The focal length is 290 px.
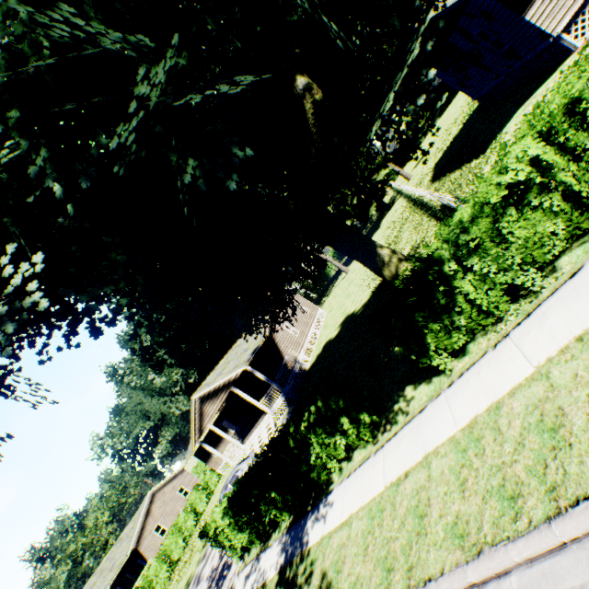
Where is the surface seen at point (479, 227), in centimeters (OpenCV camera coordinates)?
(357, -128, 567)

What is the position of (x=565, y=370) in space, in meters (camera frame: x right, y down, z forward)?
(3.95, 1.11, 4.29)

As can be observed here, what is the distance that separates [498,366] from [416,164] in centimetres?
4090

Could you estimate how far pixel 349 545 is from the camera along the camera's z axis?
21.1 ft

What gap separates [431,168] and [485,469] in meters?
27.2

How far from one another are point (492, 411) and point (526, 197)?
3896 mm

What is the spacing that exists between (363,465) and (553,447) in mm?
4937

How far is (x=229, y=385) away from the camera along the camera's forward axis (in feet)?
73.6

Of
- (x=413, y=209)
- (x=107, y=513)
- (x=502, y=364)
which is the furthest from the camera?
(x=107, y=513)

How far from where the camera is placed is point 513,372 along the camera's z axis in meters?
5.13

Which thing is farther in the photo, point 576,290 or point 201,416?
point 201,416

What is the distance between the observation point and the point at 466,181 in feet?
47.1

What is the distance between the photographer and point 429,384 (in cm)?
739

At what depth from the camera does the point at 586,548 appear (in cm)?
310

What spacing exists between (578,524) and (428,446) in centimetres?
289

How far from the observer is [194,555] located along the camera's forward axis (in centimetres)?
2253

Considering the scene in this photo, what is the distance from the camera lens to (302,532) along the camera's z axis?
875cm

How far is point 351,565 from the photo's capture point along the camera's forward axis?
6.02m

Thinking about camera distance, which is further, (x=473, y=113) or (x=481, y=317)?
(x=473, y=113)

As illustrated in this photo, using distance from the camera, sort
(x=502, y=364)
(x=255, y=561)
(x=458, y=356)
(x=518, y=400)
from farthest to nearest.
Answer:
(x=255, y=561), (x=458, y=356), (x=502, y=364), (x=518, y=400)

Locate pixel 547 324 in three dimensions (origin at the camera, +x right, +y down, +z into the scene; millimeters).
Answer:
(4343, 514, 5062)

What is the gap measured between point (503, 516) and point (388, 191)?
5807 cm

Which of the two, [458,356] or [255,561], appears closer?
[458,356]
